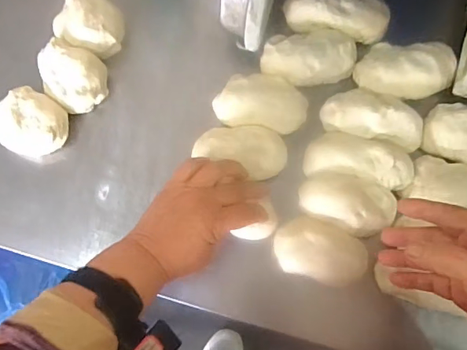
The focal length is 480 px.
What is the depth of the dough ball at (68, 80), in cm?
52.6
